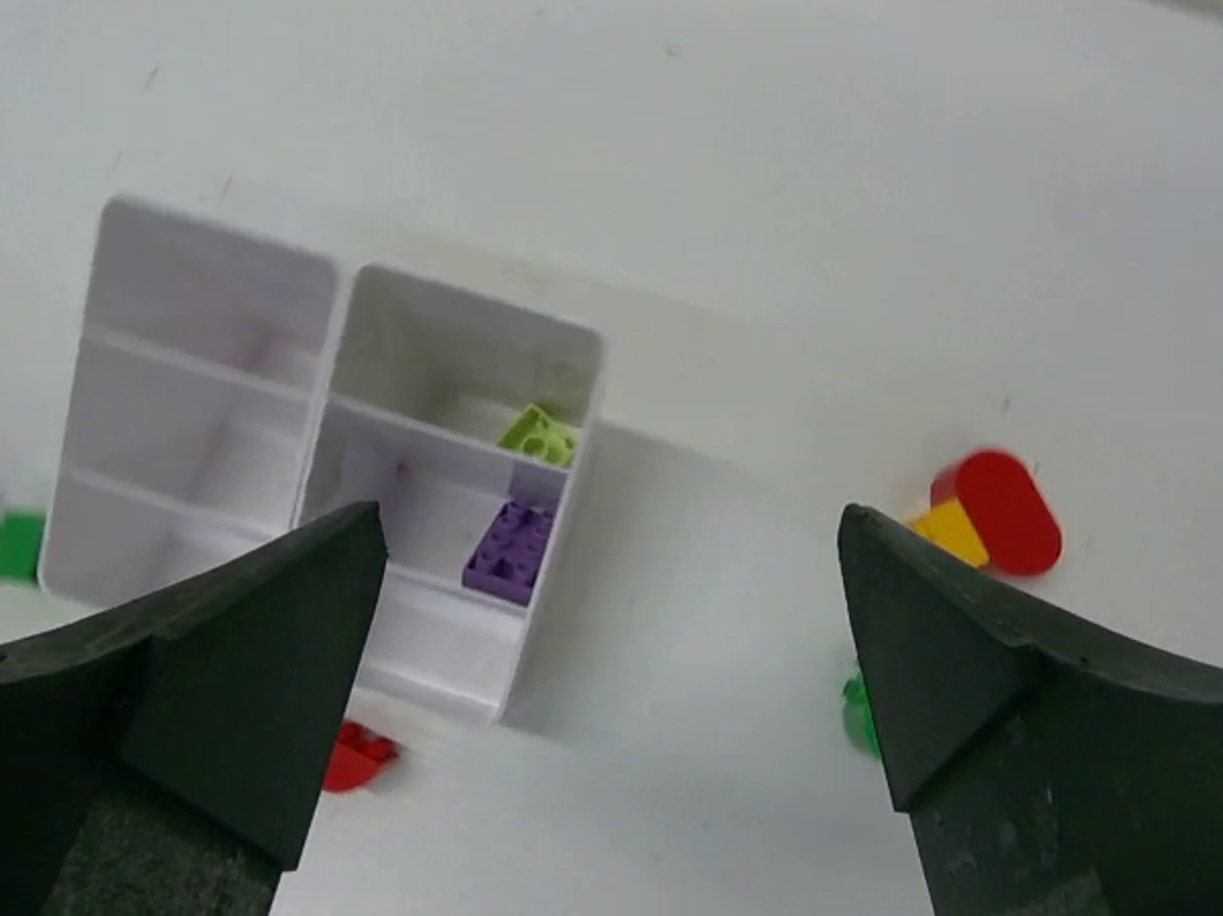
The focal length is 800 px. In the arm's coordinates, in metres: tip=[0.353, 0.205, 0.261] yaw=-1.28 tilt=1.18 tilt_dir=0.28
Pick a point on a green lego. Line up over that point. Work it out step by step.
Green lego: pixel (19, 531)
Where the gripper would land: (622, 616)
Offset right in the image ≈ -0.268 m
Offset up in the image ≈ 0.032 m
Image right, in the arm's axes = (cos(yaw), sin(yaw)) = (cos(-1.28), sin(-1.28)) = (0.287, -0.958)
Image up, in the arm's axes = (-sin(yaw), cos(yaw)) = (0.958, 0.287)
Move = offset right · image right + offset up · image up = -0.268 · (0.287, -0.958) + 0.032 · (0.958, 0.287) = (-0.046, 0.266) m
Goal = tip + move = (0.353, 0.205) + (-0.046, 0.266) = (0.307, 0.471) m
Length of the move = √((-0.046)² + 0.266²) = 0.270 m
Lined up before the move (within 0.02 m)? 0.270 ≥ 0.02, so no
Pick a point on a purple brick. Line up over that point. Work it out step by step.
Purple brick: pixel (502, 569)
Where the gripper would land: (622, 616)
Offset right in the image ≈ -0.051 m
Offset up in the image ≈ 0.015 m
Image right, in the arm's axes = (cos(yaw), sin(yaw)) = (cos(-1.28), sin(-1.28)) = (0.287, -0.958)
Image up, in the arm's axes = (-sin(yaw), cos(yaw)) = (0.958, 0.287)
Move = offset right · image right + offset up · image up = -0.051 · (0.287, -0.958) + 0.015 · (0.958, 0.287) = (0.000, 0.053) m
Goal = tip + move = (0.353, 0.205) + (0.000, 0.053) = (0.353, 0.258) m
Length of the move = √(0.000² + 0.053²) = 0.053 m
Lined up before the move (within 0.02 m)? 0.053 ≥ 0.02, so no
